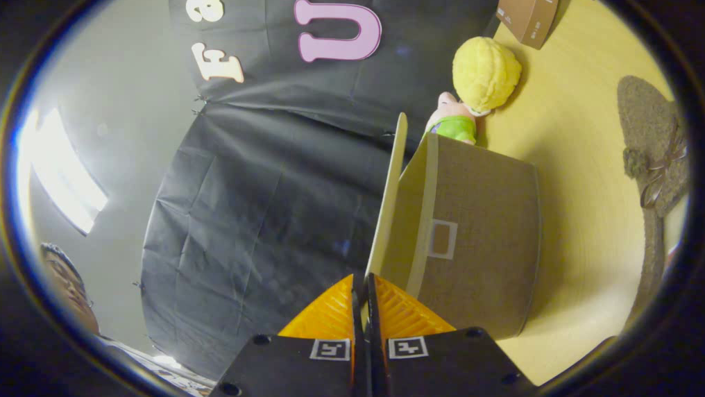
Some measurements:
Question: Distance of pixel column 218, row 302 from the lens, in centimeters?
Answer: Maybe 78.2 centimeters.

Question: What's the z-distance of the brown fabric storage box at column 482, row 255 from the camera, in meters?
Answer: Close to 0.185 meters.

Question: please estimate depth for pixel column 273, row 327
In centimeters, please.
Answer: Maybe 75.1 centimeters.

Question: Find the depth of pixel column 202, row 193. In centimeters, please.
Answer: The camera is 93.3 centimeters from pixel column 202, row 193.

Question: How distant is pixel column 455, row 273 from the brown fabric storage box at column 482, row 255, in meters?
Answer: About 0.036 meters.

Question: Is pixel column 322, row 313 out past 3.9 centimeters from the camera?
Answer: Yep.

